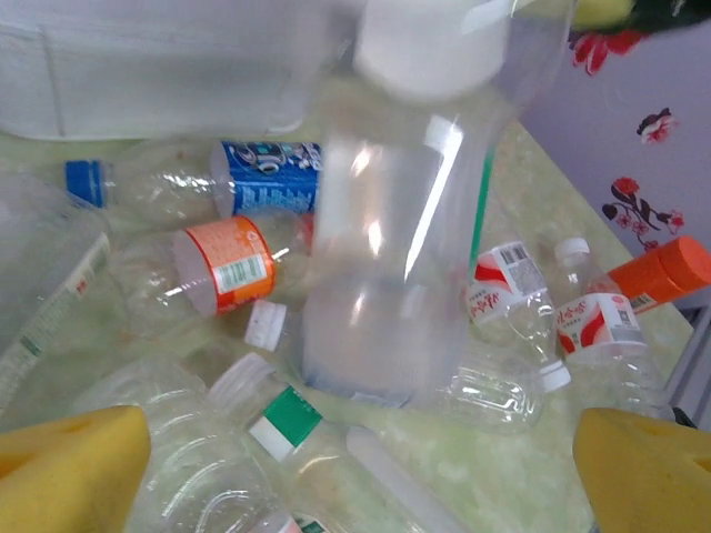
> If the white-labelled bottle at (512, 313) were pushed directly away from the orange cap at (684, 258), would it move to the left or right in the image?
Left.
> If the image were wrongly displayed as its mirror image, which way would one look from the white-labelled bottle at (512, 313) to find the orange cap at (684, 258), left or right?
Left.
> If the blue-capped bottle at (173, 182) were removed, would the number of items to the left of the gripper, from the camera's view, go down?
Yes.
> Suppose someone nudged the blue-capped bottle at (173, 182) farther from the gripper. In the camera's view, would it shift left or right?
Left.
